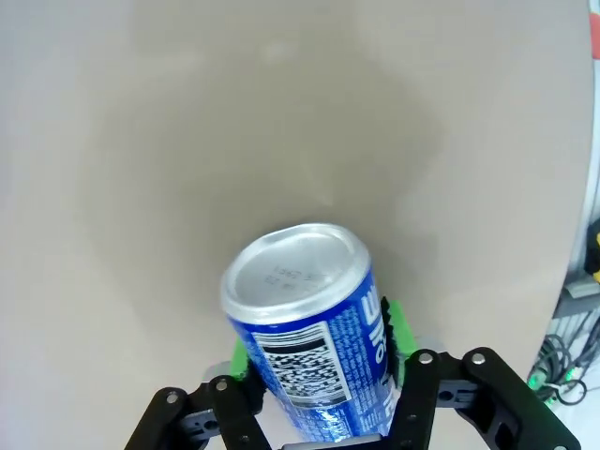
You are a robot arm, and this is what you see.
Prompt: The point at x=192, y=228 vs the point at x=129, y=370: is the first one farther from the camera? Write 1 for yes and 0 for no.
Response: 0

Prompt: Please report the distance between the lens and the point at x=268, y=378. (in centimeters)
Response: 11.0cm.

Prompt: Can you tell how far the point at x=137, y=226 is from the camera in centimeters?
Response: 12.5cm.

